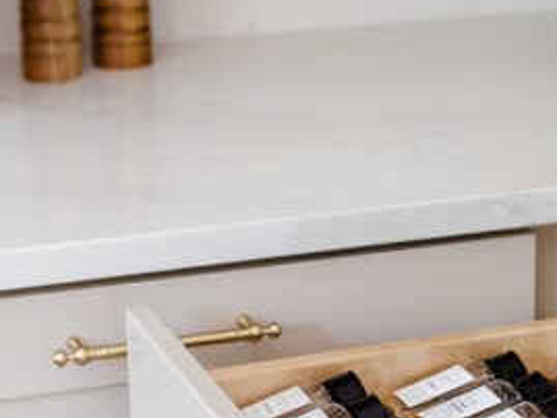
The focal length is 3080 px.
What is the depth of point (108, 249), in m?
2.162
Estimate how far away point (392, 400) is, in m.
2.150
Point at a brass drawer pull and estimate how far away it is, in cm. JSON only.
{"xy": [187, 340], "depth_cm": 220.4}
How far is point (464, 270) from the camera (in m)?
2.281
